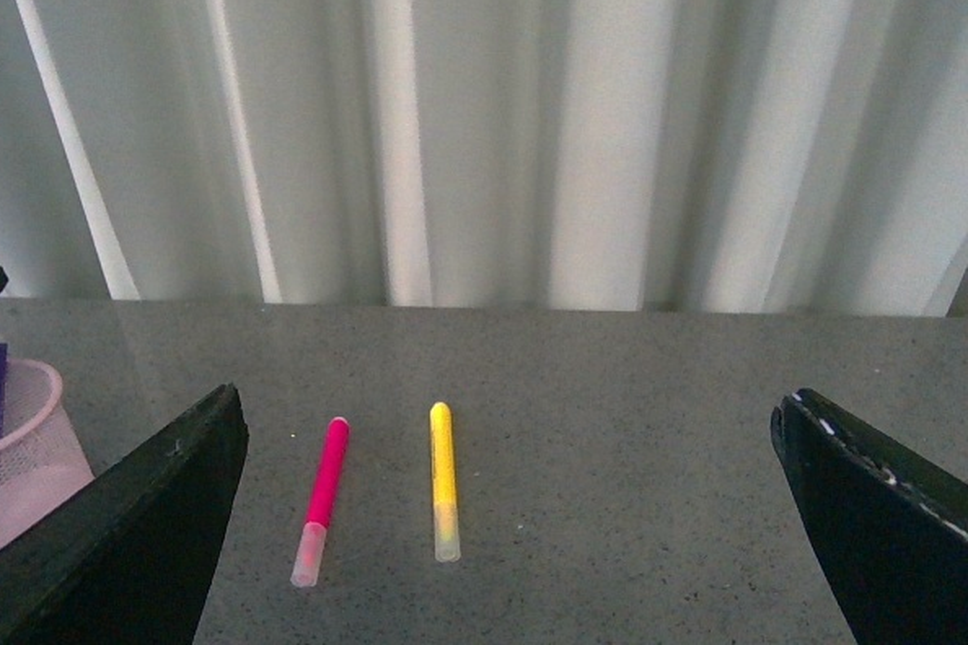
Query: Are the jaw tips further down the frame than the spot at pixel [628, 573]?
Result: No.
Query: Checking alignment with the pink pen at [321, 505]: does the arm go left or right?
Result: Left, no doubt.
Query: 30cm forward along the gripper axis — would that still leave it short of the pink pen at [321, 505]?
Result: no
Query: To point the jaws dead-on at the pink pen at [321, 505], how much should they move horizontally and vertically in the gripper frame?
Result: Go 9.2cm to the left and 28.4cm down.
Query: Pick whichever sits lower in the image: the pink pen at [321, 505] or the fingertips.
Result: In the image, the pink pen at [321, 505] appears lower than the fingertips.
